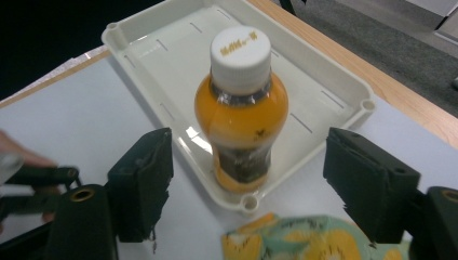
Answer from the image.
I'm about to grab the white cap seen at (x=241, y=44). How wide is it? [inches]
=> Roughly 1.2 inches
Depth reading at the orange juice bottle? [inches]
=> Roughly 5.2 inches
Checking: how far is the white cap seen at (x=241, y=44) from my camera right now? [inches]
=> Roughly 4.6 inches
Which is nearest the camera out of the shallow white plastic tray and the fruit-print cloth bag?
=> The fruit-print cloth bag
